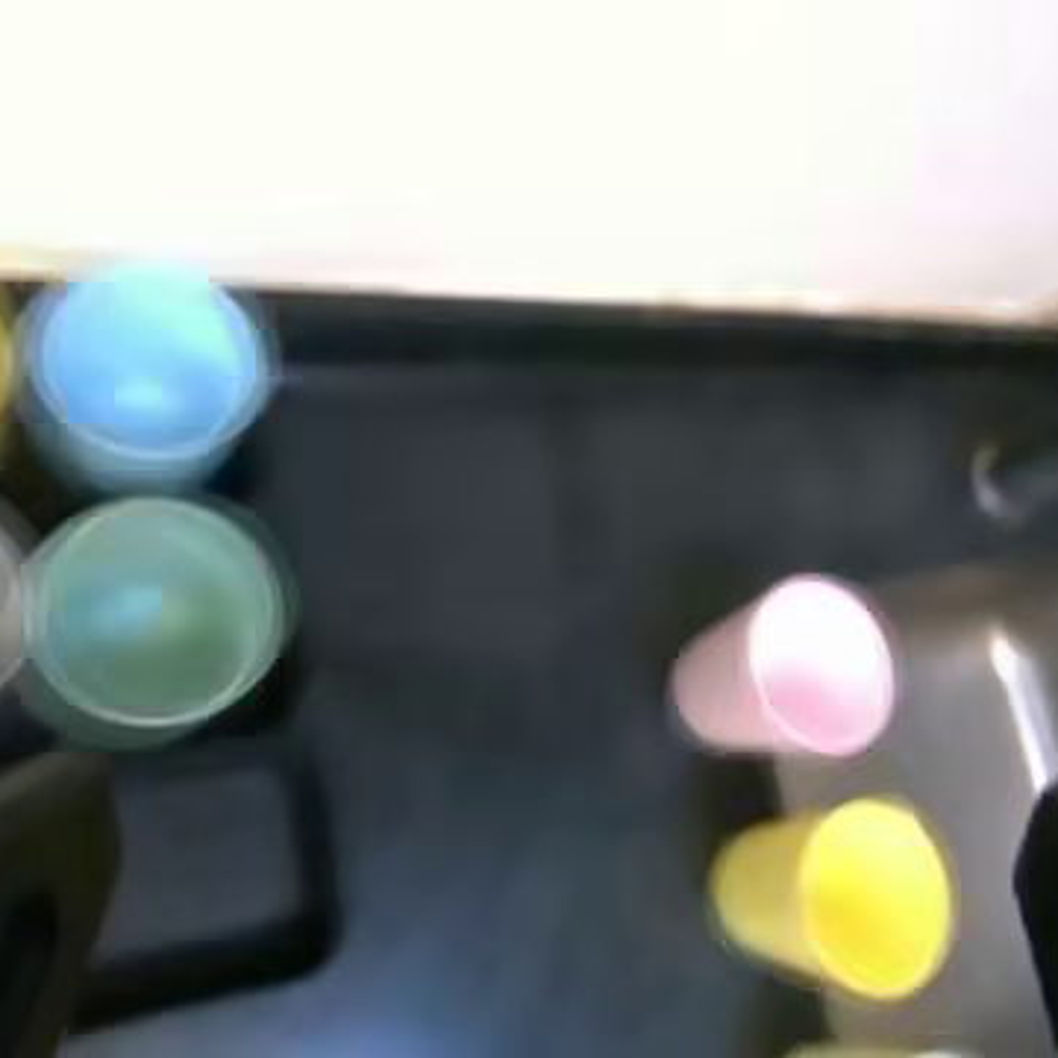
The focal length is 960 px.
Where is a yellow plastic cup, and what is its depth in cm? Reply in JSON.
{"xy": [836, 894], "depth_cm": 41.4}
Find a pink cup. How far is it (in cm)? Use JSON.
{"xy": [783, 680], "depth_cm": 43.5}
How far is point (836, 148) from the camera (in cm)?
37.1
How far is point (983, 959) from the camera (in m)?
0.508
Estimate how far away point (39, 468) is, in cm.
35.9
